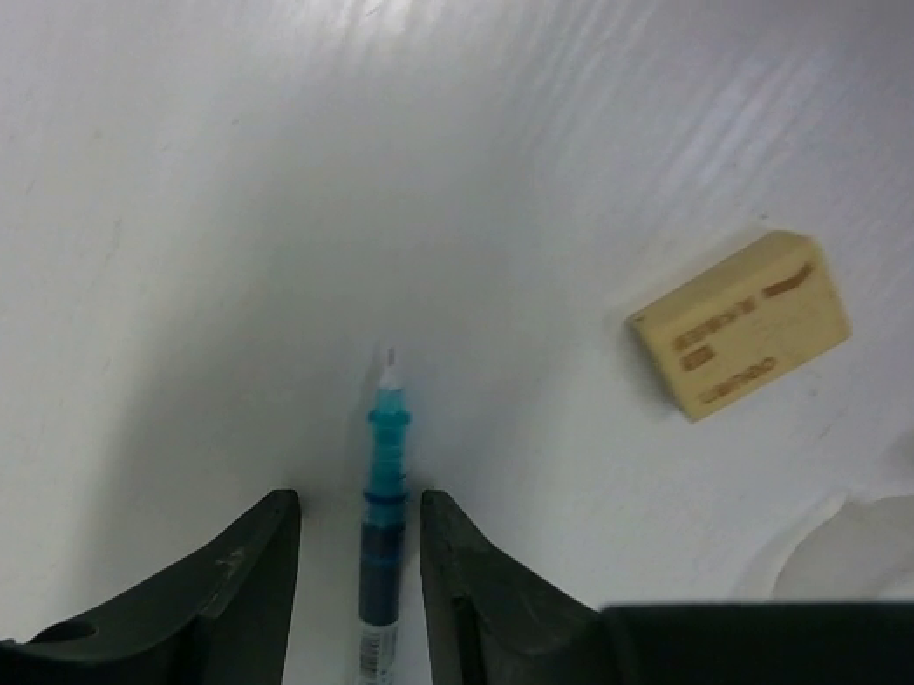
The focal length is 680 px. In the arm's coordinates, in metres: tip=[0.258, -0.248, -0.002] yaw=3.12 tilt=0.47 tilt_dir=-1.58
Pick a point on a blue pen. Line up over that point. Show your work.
Blue pen: pixel (384, 513)
Spot straight below the gripper: (356, 502)
Gap right in the picture ≈ 0.006 m
Gap up in the picture ≈ 0.001 m
Picture right, in the arm's axes = (cos(yaw), sin(yaw)) = (cos(3.12), sin(3.12)) = (-1.000, 0.022)
Picture up, in the arm's axes = (-sin(yaw), cos(yaw)) = (-0.022, -1.000)
Move = gap right × picture right + gap up × picture up = 0.006 × (-1.000, 0.022) + 0.001 × (-0.022, -1.000) = (-0.006, -0.001) m
Target = tip + move = (0.258, -0.248) + (-0.006, -0.001) = (0.252, -0.249) m
Distance to move = √((-0.006)² + (-0.001)²) = 0.006 m
Lined up before moving (within 0.02 m)? 0.006 < 0.02, so yes
